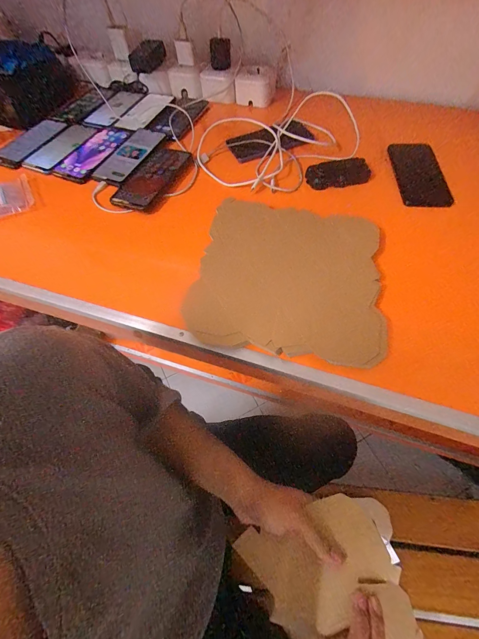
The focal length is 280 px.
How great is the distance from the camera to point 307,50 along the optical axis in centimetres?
67.8

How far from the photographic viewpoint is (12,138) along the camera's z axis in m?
0.594

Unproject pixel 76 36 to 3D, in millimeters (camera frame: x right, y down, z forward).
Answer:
(-387, -674, 667)

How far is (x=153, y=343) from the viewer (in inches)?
15.84

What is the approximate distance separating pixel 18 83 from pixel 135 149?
49.1cm

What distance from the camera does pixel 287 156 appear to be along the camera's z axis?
51.9 cm

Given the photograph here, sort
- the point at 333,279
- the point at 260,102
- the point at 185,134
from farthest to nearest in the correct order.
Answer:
the point at 260,102 → the point at 185,134 → the point at 333,279

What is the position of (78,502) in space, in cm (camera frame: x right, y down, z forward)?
(-17.8, 20.3, 31.0)

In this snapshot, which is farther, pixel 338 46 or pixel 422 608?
pixel 338 46

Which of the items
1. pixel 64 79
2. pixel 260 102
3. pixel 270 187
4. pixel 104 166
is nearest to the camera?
pixel 270 187

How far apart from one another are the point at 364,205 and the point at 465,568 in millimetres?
754

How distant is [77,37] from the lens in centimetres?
67.2

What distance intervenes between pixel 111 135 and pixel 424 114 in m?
0.643

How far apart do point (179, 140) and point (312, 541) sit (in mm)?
717

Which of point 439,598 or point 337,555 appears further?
point 439,598

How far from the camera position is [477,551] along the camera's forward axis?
583mm

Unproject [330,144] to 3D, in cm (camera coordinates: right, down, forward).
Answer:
(17.1, -32.9, 52.8)

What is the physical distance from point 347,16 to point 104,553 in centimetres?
105.8

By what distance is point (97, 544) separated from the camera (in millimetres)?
304

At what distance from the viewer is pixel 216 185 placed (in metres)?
0.506

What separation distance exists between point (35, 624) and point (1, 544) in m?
0.079

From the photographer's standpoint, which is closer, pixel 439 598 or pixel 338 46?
pixel 439 598

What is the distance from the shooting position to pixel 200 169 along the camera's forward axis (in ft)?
1.729
